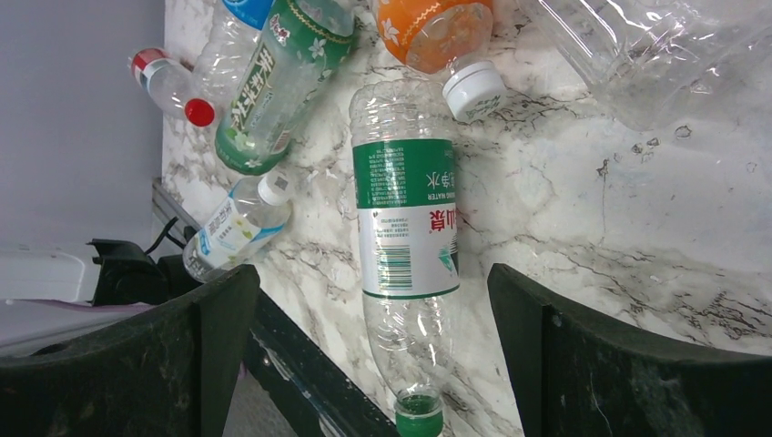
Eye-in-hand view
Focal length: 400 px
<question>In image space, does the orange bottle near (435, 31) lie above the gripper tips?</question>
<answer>Yes.</answer>
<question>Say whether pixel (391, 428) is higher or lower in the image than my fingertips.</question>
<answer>In the image, pixel (391, 428) appears lower than the fingertips.</answer>
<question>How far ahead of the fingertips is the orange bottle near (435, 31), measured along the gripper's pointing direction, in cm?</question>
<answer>12.2 cm along the approach axis.</answer>
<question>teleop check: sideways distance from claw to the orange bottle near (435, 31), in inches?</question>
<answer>It comes to 1.3 in right.</answer>
